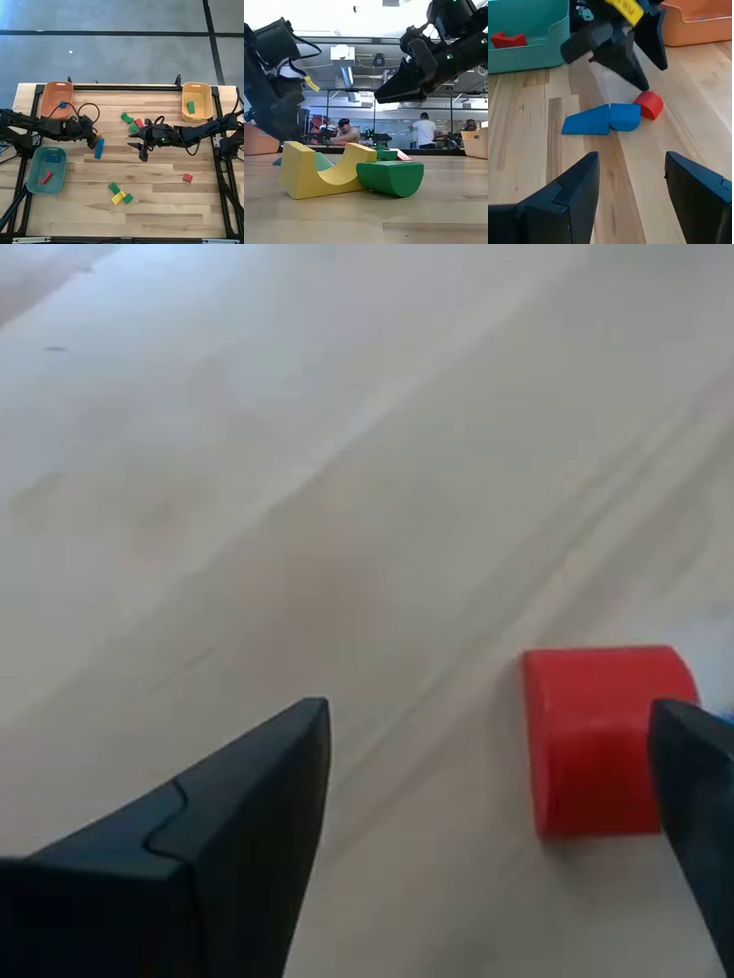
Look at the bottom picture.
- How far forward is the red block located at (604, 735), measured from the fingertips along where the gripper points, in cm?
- Around 1.0 cm forward.
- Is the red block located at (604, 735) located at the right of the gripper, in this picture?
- yes
